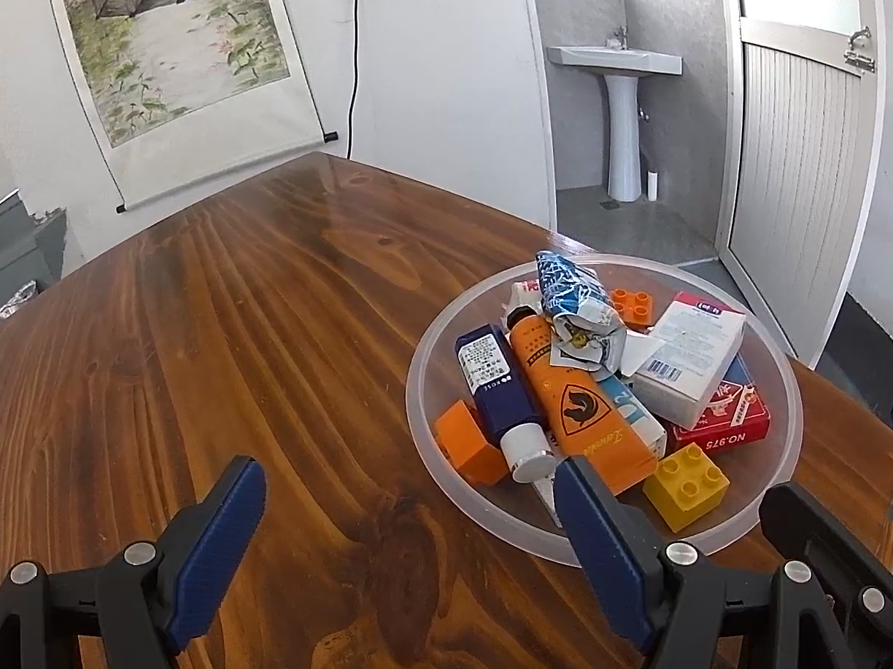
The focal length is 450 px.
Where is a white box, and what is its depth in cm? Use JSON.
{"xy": [691, 352], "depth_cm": 19.7}
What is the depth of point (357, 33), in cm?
100.0
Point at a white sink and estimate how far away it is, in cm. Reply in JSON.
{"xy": [614, 60], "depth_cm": 153.7}
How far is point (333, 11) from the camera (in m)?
0.966
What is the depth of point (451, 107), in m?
1.167
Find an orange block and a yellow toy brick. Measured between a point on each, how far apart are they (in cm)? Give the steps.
Orange block: at (465, 439), depth ≈ 20.4 cm
Yellow toy brick: at (685, 484), depth ≈ 16.9 cm
Difference across the image ≈ 10.2 cm
Depth difference = 20.4 - 16.9 = 3.5 cm
Total distance = √(difference across the image² + depth difference²) = √(10.2² + 3.5²) = 10.8 cm
